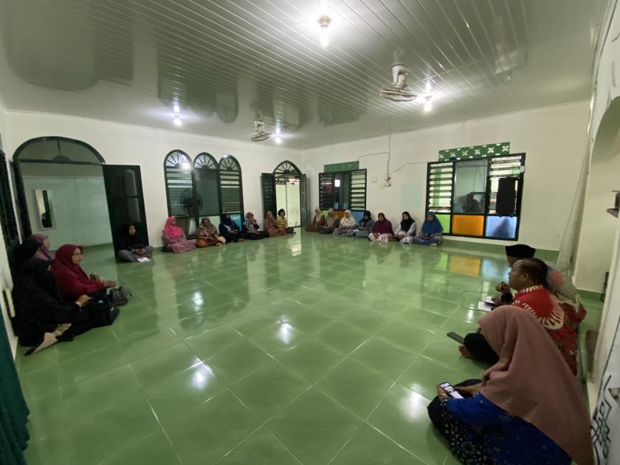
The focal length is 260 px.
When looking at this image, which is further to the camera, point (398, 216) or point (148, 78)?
point (398, 216)

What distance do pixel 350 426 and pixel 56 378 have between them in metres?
2.35

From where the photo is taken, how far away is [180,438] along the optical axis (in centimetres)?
157

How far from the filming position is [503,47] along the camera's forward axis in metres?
3.15

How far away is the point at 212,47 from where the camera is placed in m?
3.02

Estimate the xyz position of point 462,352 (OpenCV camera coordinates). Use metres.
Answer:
(1.32, 1.04, 2.28)

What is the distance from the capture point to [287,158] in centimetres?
980

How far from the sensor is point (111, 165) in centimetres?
602

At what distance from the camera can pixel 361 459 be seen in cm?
143

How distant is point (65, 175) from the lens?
23.6 feet

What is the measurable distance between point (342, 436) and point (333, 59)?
12.6 ft

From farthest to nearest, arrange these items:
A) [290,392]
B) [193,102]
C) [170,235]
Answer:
[170,235], [193,102], [290,392]

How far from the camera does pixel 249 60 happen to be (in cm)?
334

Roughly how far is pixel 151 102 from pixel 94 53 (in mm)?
1675

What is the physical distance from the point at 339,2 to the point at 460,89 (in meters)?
3.13

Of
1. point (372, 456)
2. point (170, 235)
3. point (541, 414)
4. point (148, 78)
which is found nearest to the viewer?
point (541, 414)

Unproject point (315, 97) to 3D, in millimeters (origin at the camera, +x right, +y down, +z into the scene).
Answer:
(98, -2394, 4660)

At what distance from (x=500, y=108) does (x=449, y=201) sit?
2307 millimetres

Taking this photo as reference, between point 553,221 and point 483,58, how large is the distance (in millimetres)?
4206

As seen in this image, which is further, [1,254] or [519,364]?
[1,254]

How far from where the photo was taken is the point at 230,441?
1.55 metres

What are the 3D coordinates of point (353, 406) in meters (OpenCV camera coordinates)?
(0.30, 1.18, 1.79)

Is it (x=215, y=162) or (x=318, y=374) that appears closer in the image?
(x=318, y=374)
